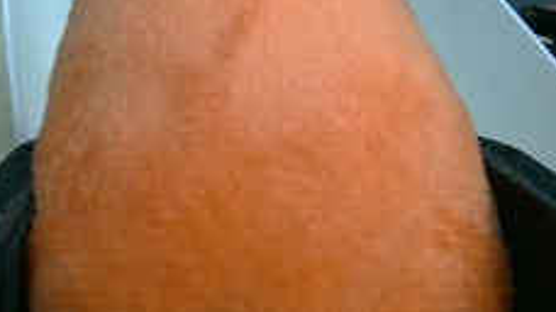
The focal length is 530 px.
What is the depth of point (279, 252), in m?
0.061
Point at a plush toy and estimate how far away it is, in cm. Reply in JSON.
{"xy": [269, 266], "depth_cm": 6.0}
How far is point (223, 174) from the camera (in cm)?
6.2
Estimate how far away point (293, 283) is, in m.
0.060
